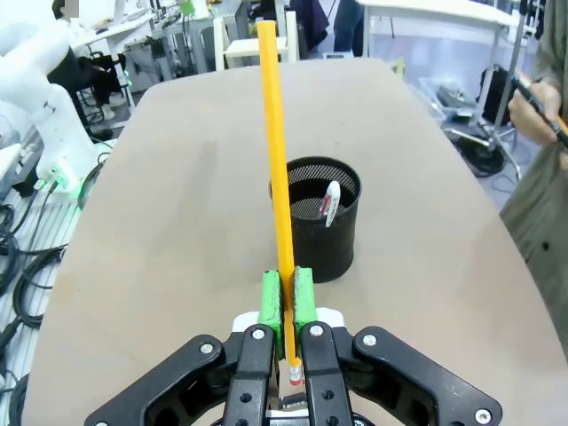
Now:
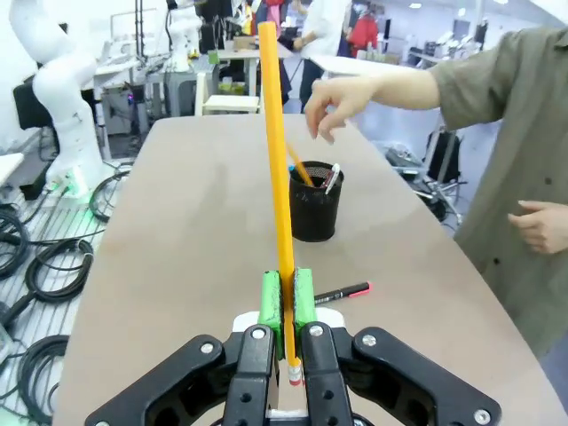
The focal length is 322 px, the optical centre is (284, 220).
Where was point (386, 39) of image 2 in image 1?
out of view
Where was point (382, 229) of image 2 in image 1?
[426, 251]
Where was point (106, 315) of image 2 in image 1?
[54, 387]
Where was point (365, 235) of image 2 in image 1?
[399, 264]
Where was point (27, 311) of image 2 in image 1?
[16, 337]
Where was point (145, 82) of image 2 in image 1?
[165, 34]
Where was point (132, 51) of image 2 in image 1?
[148, 5]
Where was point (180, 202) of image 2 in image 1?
[147, 214]
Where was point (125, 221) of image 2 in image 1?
[83, 246]
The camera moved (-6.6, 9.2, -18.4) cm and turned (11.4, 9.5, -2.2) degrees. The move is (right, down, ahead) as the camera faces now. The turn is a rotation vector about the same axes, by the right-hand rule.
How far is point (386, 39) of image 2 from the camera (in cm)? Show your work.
In image 1: out of view, so can't triangulate
Depth ≈ 524.5 cm
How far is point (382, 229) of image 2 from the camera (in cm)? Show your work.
In image 1: (426, 251)
Lens distortion: too large to triangulate
Depth ≈ 52.4 cm
